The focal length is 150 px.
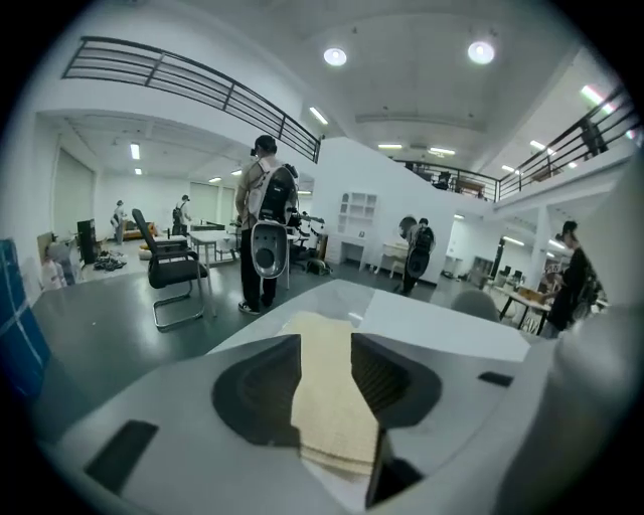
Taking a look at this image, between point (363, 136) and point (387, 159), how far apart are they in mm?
4875

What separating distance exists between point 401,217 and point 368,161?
69.53 inches

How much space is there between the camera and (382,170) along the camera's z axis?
3487 millimetres

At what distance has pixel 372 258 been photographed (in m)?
3.899

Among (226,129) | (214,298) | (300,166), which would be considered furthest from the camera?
(300,166)

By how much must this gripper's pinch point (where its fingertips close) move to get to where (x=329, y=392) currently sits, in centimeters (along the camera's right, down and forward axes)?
(-0.2, 16.3, 8.6)

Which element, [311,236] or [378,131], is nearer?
[311,236]

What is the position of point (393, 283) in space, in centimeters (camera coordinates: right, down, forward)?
(146.4, 54.3, 309.1)

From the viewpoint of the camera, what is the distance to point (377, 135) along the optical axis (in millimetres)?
6106

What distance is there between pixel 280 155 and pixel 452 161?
814.2cm

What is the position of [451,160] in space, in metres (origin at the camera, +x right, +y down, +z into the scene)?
(6.285, -4.906, 5.534)

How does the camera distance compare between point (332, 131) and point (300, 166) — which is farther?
point (332, 131)

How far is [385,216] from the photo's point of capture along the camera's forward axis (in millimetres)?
3632

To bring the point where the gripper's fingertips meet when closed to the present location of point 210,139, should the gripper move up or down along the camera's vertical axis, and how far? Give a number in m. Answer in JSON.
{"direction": "up", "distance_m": 2.355}

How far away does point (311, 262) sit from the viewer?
9.921ft

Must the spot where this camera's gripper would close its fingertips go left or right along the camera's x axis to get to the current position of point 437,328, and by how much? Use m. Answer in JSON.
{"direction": "right", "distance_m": 0.366}

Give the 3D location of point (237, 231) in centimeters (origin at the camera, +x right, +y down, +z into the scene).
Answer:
(-88.2, -26.3, 139.2)

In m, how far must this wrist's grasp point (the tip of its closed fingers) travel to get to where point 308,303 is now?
0.397

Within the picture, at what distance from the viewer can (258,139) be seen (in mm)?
1095

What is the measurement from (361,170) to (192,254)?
4129mm

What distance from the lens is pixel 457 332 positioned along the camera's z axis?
15.52 inches

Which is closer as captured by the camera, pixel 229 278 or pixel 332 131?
pixel 229 278

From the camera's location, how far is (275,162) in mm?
1157

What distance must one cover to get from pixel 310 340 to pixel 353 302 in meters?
0.267

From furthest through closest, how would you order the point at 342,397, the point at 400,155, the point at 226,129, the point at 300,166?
the point at 400,155
the point at 300,166
the point at 226,129
the point at 342,397

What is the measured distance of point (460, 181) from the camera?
3714 mm

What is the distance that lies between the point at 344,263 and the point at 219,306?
3.179m
